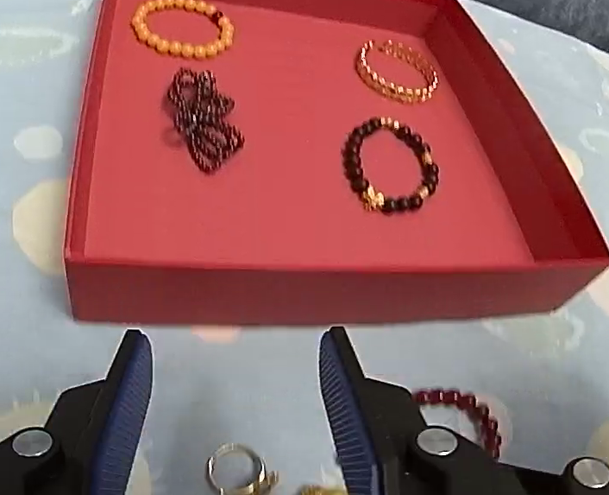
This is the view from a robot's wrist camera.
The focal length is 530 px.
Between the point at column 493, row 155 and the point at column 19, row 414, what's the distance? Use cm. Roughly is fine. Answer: ~29 cm
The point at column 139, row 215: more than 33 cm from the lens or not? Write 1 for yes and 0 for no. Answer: 0
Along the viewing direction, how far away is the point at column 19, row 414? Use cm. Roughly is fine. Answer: ~16 cm
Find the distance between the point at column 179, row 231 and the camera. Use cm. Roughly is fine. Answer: ~22 cm
